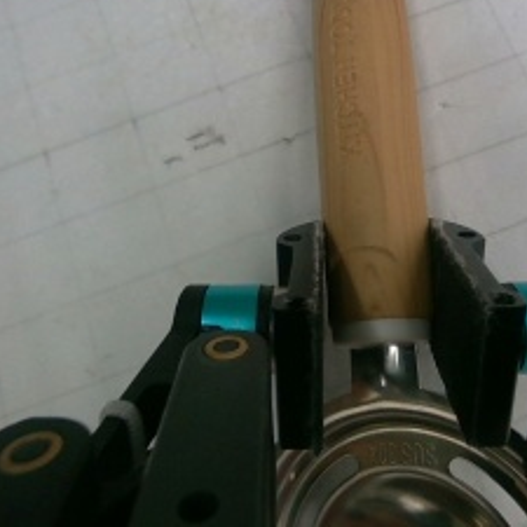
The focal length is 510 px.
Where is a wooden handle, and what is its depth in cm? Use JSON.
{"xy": [366, 78], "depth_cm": 9.2}
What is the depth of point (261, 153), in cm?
12.2
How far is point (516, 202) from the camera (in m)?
0.12
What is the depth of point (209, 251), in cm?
11.8
